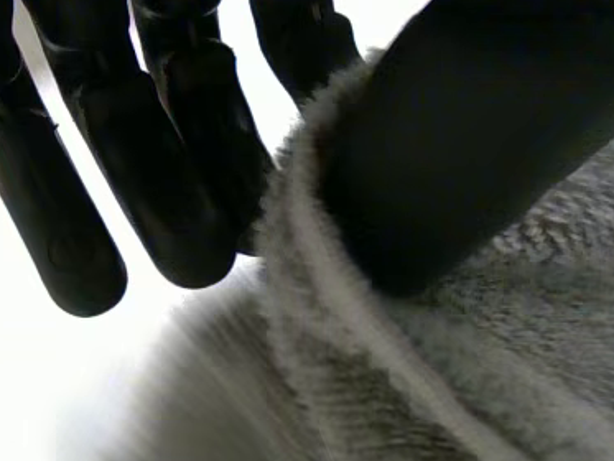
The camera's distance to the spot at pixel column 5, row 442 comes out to 10.1 inches.
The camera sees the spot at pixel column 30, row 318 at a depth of 12.5 inches.
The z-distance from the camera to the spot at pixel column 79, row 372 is 10.8 inches.
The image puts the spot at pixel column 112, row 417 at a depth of 9.8 inches.
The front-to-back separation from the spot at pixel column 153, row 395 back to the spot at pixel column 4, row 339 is 2.4 inches.
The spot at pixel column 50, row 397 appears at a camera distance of 10.6 inches.
